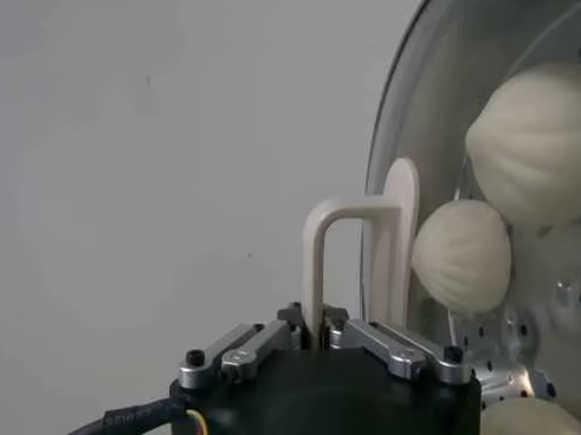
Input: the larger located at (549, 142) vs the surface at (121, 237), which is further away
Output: The surface at (121, 237)
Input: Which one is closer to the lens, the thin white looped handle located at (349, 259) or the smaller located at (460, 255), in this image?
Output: The smaller
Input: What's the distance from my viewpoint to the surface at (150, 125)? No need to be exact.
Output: About 20 in
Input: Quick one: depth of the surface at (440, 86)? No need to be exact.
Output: About 10 in
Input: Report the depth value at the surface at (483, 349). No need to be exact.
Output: About 11 in
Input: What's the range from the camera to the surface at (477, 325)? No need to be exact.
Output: About 11 in
